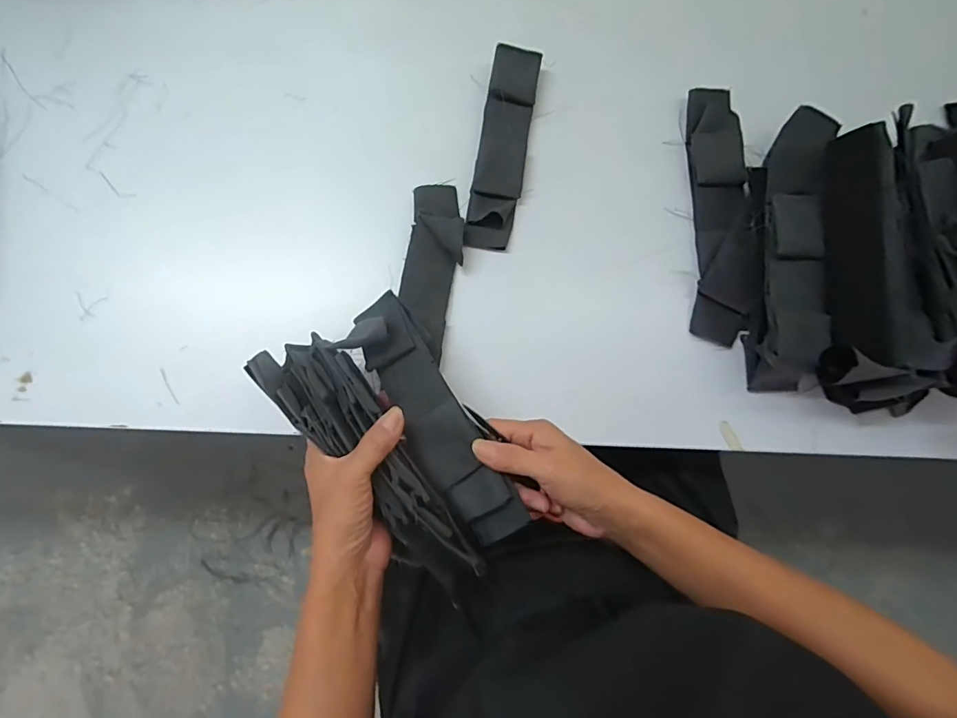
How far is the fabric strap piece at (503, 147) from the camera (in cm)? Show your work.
Opposite edges: (520, 48), (485, 250)
Physical span ≈ 19.4 cm
Span in the image = √((520 − 485)² + (250 − 48)²) = 205 px
Focal length ≈ 480 px
Distance = focal length × physical span / span in the image = 480 × 19.4 / 205 = 45.4 cm
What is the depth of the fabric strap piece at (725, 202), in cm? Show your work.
Opposite edges: (720, 88), (725, 348)
Physical span ≈ 23.9 cm
Span in the image = √((725 − 720)² + (348 − 88)²) = 260 px
Distance = focal length × physical span / span in the image = 480 × 23.9 / 260 = 44.1 cm
